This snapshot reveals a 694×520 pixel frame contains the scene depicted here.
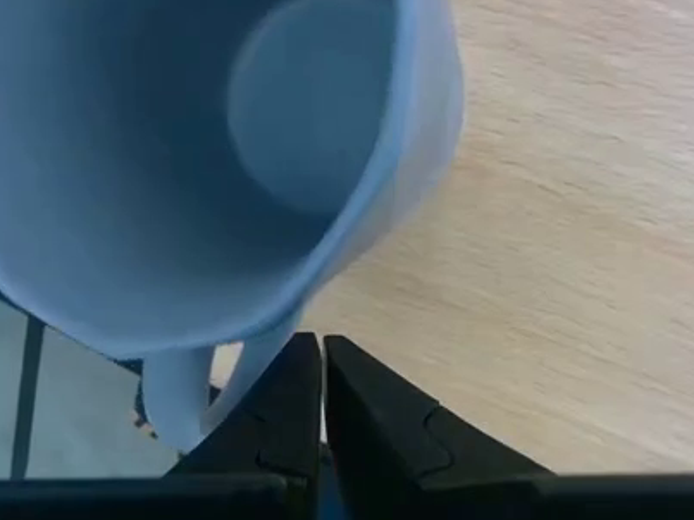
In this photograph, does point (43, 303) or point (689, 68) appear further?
point (689, 68)

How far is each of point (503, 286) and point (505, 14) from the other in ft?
0.233

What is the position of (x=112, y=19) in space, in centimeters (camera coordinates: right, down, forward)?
(-5.3, -5.5, 12.1)

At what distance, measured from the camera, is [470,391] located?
0.552 feet

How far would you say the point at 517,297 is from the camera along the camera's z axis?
160 mm

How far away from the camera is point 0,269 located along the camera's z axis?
9.1 centimetres

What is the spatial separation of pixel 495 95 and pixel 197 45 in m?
0.079

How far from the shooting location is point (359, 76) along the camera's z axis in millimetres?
152

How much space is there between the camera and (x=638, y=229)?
14.8 centimetres

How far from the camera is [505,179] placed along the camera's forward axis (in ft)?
0.511

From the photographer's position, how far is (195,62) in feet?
0.479

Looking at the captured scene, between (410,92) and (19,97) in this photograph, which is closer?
(410,92)

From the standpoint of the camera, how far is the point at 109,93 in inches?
4.97

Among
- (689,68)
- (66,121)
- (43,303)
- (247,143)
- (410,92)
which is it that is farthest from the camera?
(247,143)

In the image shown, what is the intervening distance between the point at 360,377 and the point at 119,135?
8.5 centimetres

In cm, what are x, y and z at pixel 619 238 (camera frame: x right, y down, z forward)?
(6.7, -0.5, 14.9)

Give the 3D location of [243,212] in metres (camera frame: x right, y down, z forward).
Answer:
(-0.028, -0.013, 0.150)

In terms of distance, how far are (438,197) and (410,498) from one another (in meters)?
0.113

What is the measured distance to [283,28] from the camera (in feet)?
0.503

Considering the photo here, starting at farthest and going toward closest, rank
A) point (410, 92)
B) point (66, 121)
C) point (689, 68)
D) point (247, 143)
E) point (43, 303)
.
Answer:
point (247, 143) → point (689, 68) → point (66, 121) → point (43, 303) → point (410, 92)

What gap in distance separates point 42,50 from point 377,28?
0.270ft

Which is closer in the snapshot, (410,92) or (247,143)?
(410,92)

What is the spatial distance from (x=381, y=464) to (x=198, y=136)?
111mm
